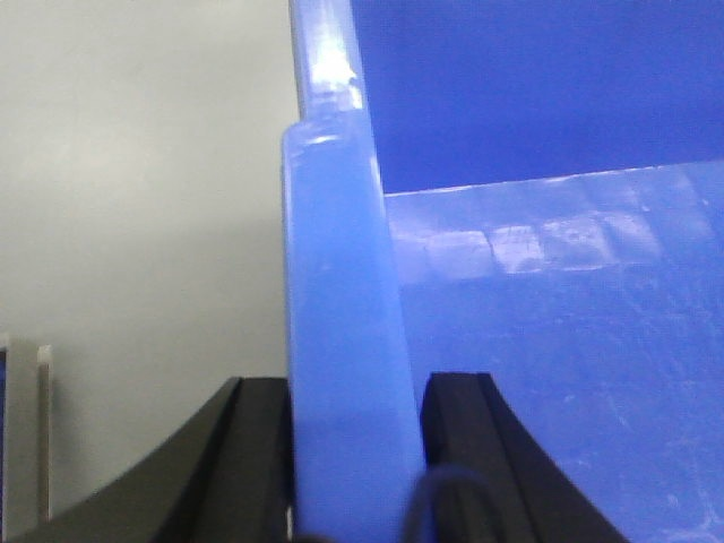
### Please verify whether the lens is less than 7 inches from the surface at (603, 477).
No.

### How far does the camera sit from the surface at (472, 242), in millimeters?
About 312 millimeters from the camera.

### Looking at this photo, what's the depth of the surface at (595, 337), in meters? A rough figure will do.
0.29 meters from the camera.

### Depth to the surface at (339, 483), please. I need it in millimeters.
The surface at (339, 483) sits about 88 millimeters away.

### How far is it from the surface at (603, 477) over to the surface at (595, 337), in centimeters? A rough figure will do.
Somewhere around 7 centimeters.

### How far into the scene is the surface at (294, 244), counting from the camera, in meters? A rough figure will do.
Around 0.11 meters.

